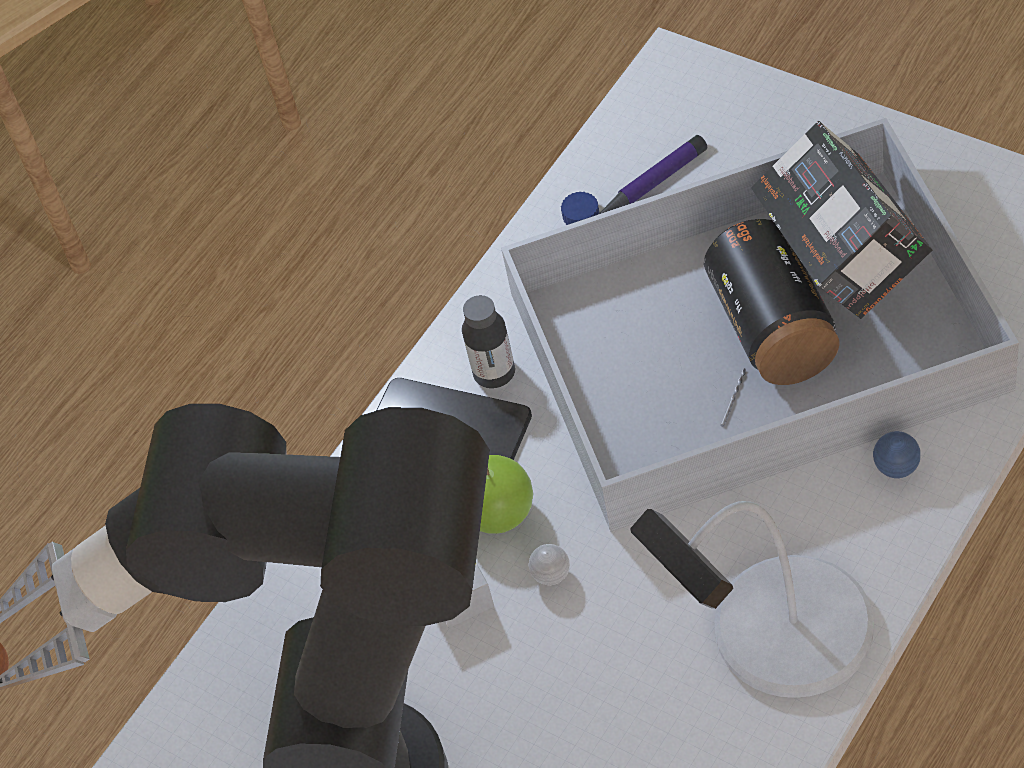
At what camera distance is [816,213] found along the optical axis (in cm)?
213.2

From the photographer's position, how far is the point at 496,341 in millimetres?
2152

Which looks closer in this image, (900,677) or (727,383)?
(727,383)

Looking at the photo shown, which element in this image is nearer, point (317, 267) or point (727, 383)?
point (727, 383)

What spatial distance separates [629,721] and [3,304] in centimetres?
158.5

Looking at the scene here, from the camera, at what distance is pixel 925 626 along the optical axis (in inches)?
108.72

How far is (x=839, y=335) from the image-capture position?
2183mm

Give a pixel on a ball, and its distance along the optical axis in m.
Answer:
(896,454), 2.052 m

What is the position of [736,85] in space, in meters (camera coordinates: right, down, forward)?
(0.235, -0.313, 2.393)

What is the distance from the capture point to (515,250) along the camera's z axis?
221.1 centimetres

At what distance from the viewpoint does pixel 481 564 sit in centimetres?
209.1

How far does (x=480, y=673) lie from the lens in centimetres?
202.5

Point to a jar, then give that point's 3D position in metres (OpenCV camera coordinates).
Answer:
(771, 302), at (0.240, -0.075, 2.110)

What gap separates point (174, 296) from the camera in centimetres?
323.0

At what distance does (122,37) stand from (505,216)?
2.433 ft

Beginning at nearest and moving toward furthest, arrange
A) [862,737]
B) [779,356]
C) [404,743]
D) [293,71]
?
[404,743] → [779,356] → [862,737] → [293,71]

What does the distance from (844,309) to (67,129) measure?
1.628 metres

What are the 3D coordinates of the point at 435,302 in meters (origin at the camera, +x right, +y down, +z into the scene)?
(-0.106, -0.113, 3.159)

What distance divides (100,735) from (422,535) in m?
1.405
